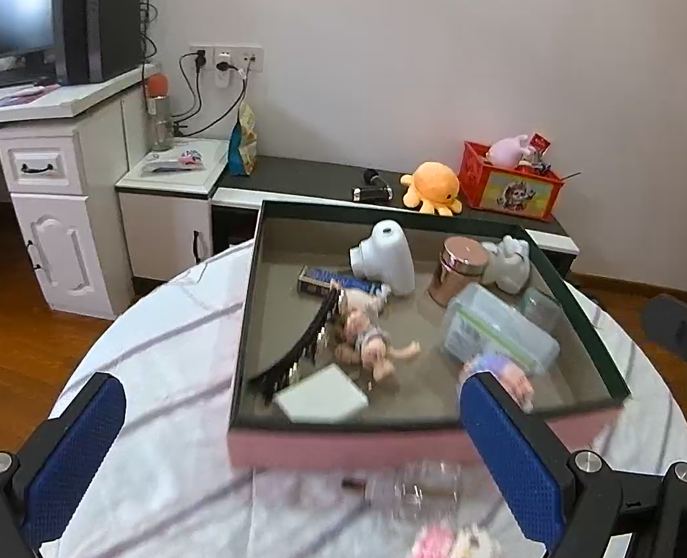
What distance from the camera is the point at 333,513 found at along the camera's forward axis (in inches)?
8.26

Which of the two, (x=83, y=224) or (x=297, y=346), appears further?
(x=83, y=224)

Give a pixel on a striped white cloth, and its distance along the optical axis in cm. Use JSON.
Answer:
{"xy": [181, 484], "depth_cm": 20.2}

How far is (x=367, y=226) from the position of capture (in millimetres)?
390

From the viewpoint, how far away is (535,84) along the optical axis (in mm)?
1210

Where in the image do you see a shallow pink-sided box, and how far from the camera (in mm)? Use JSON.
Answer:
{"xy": [352, 448], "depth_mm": 211}

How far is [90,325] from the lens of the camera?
3.694 feet

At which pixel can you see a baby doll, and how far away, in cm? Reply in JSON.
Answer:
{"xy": [375, 336], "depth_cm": 27.5}

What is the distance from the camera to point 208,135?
1301 mm

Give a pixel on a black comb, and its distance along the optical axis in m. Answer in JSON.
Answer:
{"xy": [299, 346], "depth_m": 0.269}

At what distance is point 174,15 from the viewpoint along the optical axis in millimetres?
1042

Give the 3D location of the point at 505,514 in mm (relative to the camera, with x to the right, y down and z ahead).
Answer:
(111, 153, 219)

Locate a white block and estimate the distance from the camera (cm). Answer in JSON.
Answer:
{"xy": [322, 395], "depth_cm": 24.8}

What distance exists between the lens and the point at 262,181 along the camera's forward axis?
1.195m

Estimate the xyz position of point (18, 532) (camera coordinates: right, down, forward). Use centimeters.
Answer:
(-5.1, 4.4, 4.0)

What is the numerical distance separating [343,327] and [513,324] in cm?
12.4

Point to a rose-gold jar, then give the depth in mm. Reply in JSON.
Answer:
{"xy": [457, 270], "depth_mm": 345}

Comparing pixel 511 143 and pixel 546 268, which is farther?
pixel 511 143

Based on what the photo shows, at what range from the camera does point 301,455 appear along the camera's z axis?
212 millimetres

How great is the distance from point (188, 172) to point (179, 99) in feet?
1.087

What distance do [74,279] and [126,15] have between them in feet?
2.745

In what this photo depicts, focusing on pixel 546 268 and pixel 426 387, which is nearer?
pixel 426 387

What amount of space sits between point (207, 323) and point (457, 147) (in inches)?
50.21
